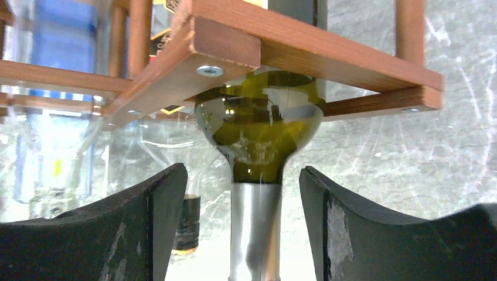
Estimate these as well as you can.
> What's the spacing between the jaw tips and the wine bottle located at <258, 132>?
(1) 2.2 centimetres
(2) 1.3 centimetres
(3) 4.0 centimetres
3
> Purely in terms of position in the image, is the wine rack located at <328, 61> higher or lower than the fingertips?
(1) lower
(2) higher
2
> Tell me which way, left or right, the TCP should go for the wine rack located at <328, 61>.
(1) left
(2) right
2
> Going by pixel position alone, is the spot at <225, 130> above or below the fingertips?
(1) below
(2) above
2
